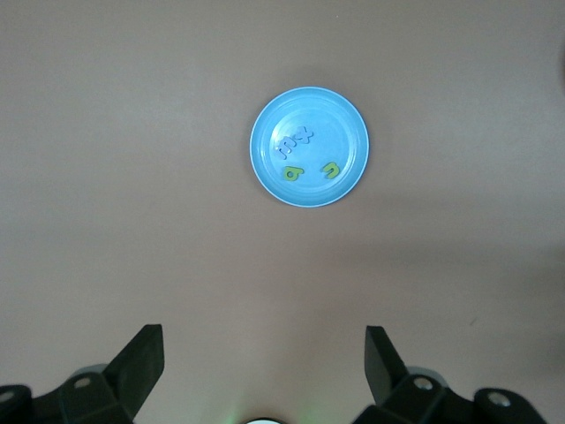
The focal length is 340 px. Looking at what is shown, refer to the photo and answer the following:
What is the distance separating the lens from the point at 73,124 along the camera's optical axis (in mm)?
606

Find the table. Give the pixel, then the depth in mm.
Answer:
(264, 339), 669 mm

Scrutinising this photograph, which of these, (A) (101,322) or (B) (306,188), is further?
(A) (101,322)

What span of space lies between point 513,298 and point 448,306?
11.9cm

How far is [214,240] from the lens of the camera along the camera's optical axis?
637 millimetres

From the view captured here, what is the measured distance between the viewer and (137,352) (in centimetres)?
12.5

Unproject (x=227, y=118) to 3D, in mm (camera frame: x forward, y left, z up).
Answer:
(595, 101, 169)

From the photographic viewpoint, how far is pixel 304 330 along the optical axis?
0.663 meters

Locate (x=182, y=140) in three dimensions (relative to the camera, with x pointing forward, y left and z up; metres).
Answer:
(0.605, 0.182, 0.133)

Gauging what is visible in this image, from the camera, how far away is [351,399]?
2.252 ft

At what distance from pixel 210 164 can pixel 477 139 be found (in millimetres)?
467

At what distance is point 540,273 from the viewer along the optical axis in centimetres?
62.5

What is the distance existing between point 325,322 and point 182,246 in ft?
1.011

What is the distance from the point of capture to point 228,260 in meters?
0.642

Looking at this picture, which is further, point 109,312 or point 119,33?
point 109,312

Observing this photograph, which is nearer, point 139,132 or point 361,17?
point 361,17

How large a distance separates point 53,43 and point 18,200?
0.291 metres

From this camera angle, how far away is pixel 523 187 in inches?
23.57
